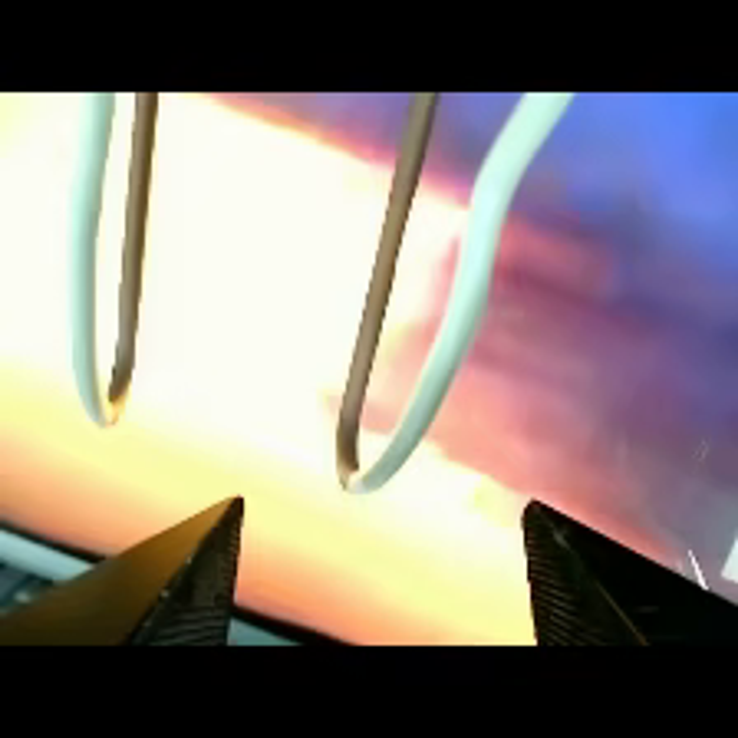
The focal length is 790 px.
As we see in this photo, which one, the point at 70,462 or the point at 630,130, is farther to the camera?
the point at 70,462

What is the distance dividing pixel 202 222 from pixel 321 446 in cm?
8.1

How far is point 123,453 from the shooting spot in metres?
0.279

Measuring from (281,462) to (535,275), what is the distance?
4.07 inches

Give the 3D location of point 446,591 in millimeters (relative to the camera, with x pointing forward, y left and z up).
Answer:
(264, -34, -70)

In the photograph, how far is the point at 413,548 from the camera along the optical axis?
0.263 metres

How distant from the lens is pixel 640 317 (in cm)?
22.0

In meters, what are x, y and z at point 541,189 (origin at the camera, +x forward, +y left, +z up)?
(0.215, -0.054, 0.053)

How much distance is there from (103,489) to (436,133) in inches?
6.67

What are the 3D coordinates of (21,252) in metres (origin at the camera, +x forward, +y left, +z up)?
(0.264, 0.108, 0.044)

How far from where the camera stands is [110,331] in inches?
10.46

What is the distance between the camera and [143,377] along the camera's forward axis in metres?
0.268

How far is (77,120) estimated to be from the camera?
0.804ft

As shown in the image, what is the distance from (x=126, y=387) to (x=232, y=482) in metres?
0.049

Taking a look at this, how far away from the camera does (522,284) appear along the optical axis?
225 mm

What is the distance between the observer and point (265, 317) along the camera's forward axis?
0.251 metres

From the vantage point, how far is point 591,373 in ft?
0.751

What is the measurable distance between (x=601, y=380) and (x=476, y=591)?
83 mm

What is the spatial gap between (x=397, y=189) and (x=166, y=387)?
0.102 m
